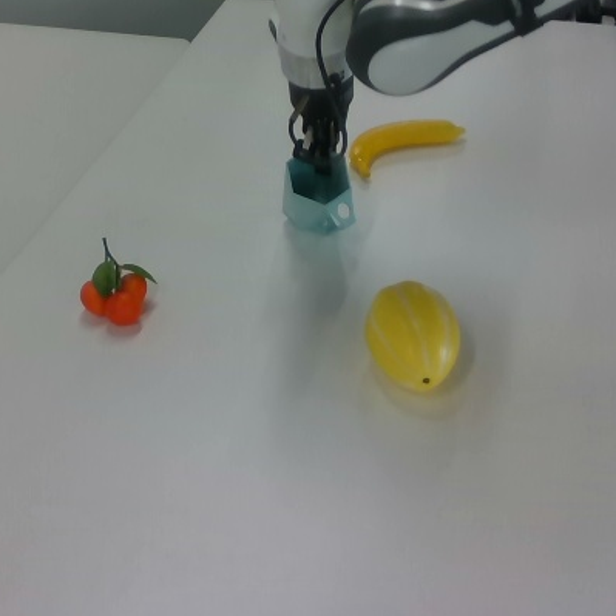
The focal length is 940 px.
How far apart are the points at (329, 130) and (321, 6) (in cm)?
20.3
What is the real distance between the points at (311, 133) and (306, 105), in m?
0.043
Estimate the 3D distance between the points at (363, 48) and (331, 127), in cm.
22.5
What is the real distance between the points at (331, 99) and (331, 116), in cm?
2.6
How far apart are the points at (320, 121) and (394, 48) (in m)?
0.220
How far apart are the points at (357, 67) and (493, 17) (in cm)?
13.1
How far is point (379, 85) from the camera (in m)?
0.905
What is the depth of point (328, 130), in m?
1.115
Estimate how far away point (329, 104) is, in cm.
106.2
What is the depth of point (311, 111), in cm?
107.5
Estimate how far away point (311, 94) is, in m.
1.061
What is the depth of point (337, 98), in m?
1.058
